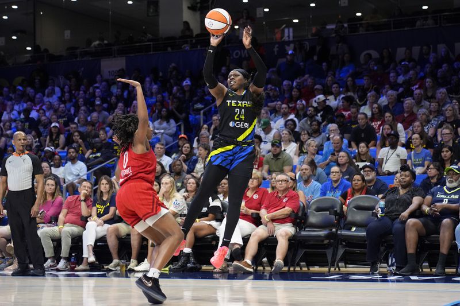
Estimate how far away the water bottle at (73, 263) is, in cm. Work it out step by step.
Edges: (73, 253), (73, 270)
Actual size ~ 28.2 cm
Size in pixels = 270 - 253 = 17 px
Focal length ~ 600 px
Distance from the camera = focal length * actual size / size in pixels = 600 * 28.2 / 17 = 995.3 cm
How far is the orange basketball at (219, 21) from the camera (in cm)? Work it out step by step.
Edges: (218, 8), (218, 35)
Actual size ~ 25.5 cm
Size in pixels = 35 - 8 = 27 px
Distance from the camera = focal length * actual size / size in pixels = 600 * 25.5 / 27 = 566.7 cm
